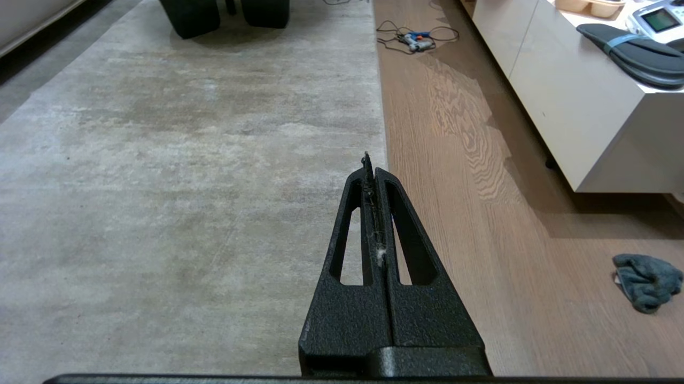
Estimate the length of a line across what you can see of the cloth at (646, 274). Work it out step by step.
Actual span ≈ 11.4 cm
Edge pixels: (623, 293), (664, 260)
Span in pixels = √((664 - 623)² + (293 - 260)²) = 53 px
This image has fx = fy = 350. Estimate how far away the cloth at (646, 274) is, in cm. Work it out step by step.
Distance = focal length · actual span / span in pixels = 350 · 11.4 / 53 = 75.3 cm
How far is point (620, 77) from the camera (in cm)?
72.4
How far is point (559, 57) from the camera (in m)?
0.935
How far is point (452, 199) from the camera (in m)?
1.017
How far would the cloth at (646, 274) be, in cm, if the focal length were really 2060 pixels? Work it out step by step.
Distance = focal length · actual span / span in pixels = 2060 · 11.4 / 53 = 443.1 cm
